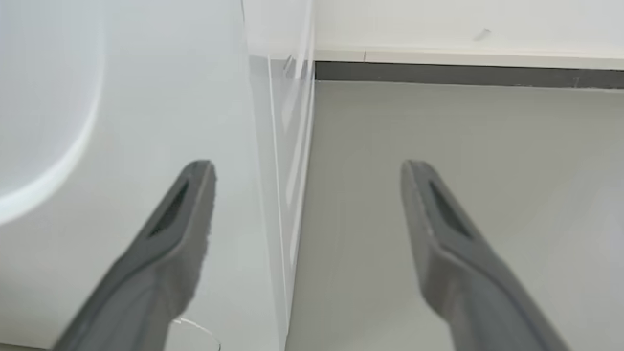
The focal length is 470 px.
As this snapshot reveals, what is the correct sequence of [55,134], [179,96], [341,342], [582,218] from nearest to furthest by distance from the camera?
[179,96]
[55,134]
[341,342]
[582,218]

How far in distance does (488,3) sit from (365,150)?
0.34 meters

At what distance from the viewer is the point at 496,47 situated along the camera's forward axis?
0.88 meters

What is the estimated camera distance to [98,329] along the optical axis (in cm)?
7.0

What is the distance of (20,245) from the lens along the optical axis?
365mm

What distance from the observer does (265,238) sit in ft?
1.11

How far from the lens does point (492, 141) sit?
80.7 centimetres

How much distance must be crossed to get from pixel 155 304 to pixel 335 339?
20.10 inches

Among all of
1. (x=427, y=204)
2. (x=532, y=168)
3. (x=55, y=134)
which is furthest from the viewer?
(x=532, y=168)

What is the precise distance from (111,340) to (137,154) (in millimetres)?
233

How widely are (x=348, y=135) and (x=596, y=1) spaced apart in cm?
48.4

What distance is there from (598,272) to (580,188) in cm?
15.4

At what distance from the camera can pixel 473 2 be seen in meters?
0.82

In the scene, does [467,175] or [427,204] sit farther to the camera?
[467,175]

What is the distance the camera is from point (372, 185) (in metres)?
0.74

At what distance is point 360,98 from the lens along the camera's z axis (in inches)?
35.92

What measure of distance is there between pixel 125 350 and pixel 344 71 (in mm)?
912

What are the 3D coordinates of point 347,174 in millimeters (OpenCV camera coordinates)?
(57, -3, 760)

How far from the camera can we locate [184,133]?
27.1 cm

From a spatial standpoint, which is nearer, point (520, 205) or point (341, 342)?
point (341, 342)

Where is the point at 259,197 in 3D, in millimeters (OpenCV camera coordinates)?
(-34, 14, 309)

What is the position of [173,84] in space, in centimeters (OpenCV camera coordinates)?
(-7.4, -4.9, 24.7)
